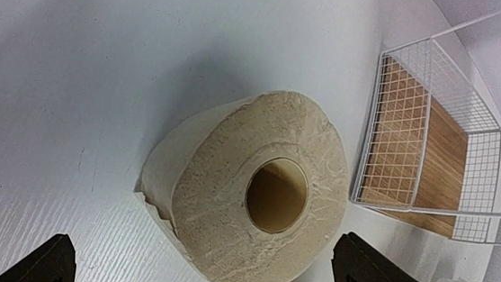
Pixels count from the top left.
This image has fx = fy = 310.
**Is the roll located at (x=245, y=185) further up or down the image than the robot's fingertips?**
up

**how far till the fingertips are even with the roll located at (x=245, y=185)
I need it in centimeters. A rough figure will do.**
5

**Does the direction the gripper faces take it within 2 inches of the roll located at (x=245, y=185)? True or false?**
true

